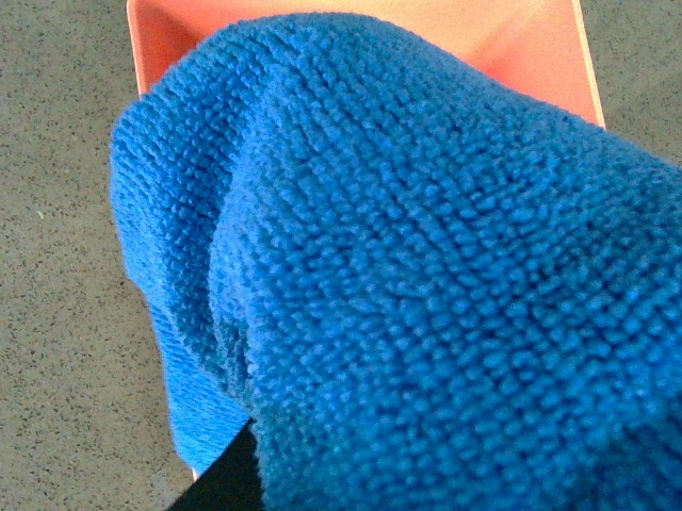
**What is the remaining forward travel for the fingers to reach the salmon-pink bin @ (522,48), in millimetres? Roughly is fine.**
Roughly 236 millimeters.

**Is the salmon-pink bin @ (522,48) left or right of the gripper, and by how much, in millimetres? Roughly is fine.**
Right by 111 millimeters.

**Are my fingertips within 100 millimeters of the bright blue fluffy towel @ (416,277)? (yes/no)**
Yes.

